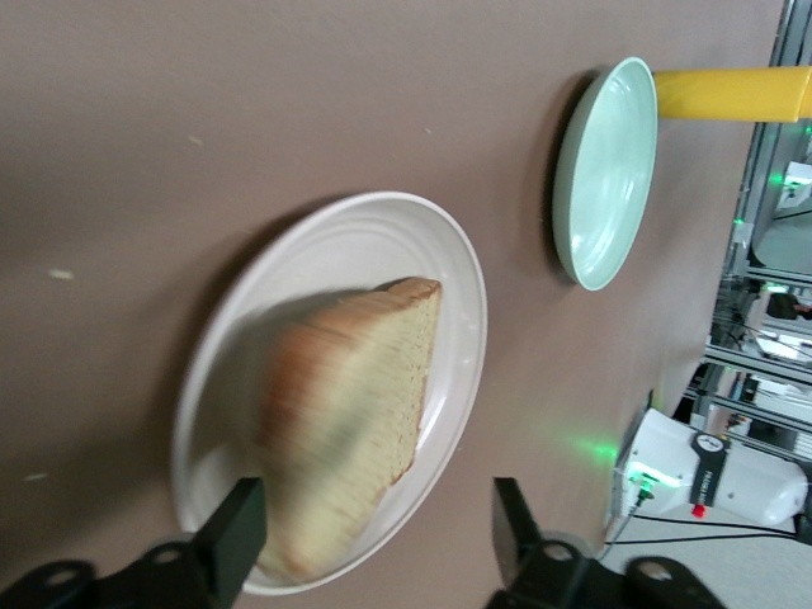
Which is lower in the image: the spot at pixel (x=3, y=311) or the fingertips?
the fingertips

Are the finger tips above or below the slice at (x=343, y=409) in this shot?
below

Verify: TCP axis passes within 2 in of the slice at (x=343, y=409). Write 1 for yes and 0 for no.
1

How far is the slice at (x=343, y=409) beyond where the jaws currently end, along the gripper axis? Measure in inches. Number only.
1.6

